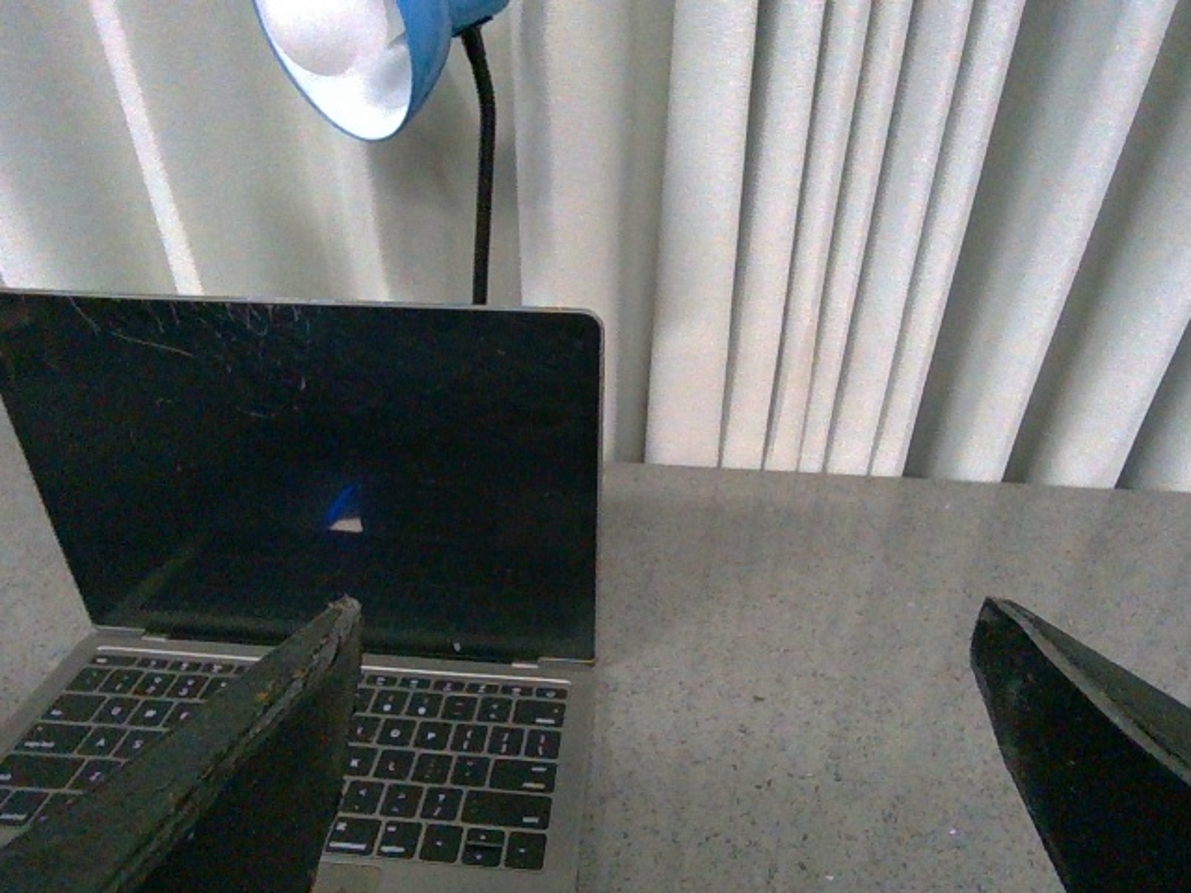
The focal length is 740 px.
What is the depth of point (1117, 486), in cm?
63.8
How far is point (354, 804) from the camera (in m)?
0.35
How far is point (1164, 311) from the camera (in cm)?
53.0
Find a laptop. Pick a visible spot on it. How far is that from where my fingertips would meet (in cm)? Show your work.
Where the fingertips would meet: pixel (654, 622), depth ~ 10.0 cm
Laptop: pixel (246, 464), depth ~ 37.2 cm
Ahead = object depth - fingertip depth = 37.2 - 10.0 = 27.2 cm
Right of the fingertips ~ -18.4 cm
Down from the fingertips ~ -1.8 cm
Straight-line distance = sqrt(ahead**2 + right**2 + down**2) = sqrt(27.2**2 + (-18.4)**2 + (-1.8)**2) = 32.9 cm
